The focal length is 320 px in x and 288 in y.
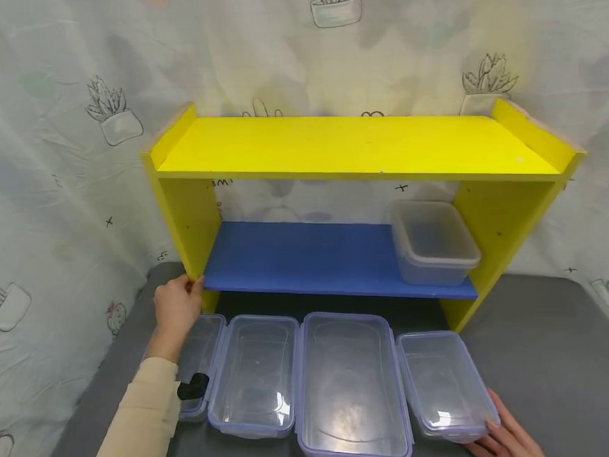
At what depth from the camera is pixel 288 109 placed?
54.7 centimetres

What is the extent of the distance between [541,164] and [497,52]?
20.9 cm

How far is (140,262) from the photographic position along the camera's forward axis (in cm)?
74.2

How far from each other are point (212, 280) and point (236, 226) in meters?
0.16

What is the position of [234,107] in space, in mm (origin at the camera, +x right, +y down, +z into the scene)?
(-118, -227, 539)

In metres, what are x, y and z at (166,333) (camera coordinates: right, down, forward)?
(-0.205, 0.173, 0.474)

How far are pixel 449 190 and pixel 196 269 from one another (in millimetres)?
518

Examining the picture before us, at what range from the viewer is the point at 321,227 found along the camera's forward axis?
71.2cm

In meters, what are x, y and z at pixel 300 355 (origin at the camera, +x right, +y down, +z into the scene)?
(-0.007, 0.236, 0.548)

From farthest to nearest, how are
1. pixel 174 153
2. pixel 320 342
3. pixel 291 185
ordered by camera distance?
1. pixel 291 185
2. pixel 320 342
3. pixel 174 153

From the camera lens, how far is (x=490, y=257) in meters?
0.54

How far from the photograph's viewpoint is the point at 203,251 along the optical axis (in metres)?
0.62

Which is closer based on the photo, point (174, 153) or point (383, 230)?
point (174, 153)

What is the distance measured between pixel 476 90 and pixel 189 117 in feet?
1.52

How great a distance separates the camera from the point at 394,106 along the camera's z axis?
540 mm

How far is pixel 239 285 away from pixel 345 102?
0.39 metres

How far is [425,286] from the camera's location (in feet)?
1.92

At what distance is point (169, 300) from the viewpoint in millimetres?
503

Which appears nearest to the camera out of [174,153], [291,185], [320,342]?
[174,153]

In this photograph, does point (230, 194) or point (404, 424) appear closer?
point (404, 424)

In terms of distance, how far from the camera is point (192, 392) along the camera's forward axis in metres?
0.47

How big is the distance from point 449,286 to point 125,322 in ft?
2.14
